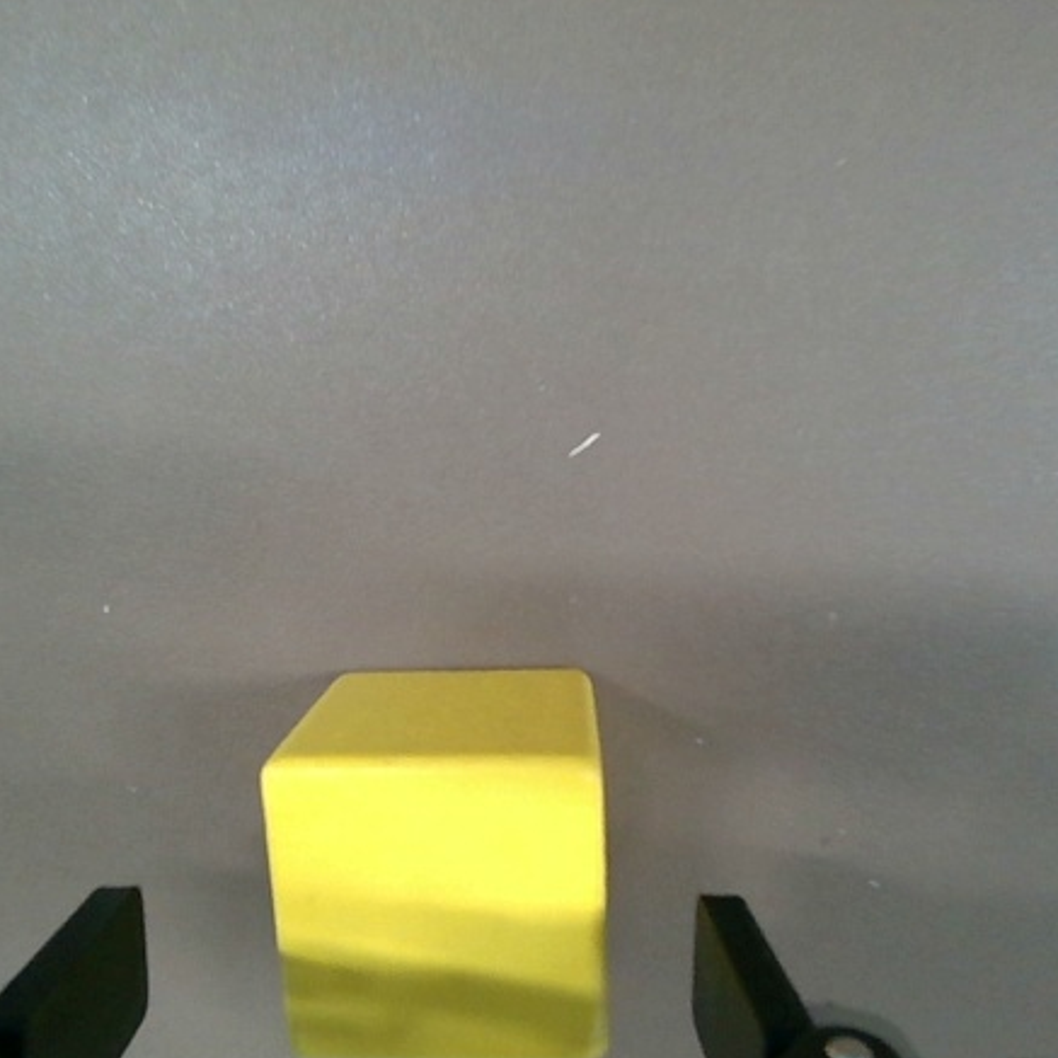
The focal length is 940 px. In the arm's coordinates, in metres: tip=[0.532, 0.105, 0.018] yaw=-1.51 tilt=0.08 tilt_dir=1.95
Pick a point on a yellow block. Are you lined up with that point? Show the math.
Yellow block: at (432, 797)
Where the gripper would land: (428, 918)
Error right in the picture ≈ 0.004 m
Error up in the picture ≈ 0.034 m
Picture right, in the arm's axes = (cos(yaw), sin(yaw)) = (cos(-1.51), sin(-1.51)) = (0.061, -0.998)
Picture up, in the arm's axes = (-sin(yaw), cos(yaw)) = (0.998, 0.061)
Move = error right × picture right + error up × picture up = 0.004 × (0.061, -0.998) + 0.034 × (0.998, 0.061) = (0.034, -0.002) m
Target = tip + move = (0.532, 0.105) + (0.034, -0.002) = (0.566, 0.103) m
Length of the move = √(0.034² + (-0.002)²) = 0.034 m
Lined up (within 0.02 m)? 0.034 ≥ 0.02, so no
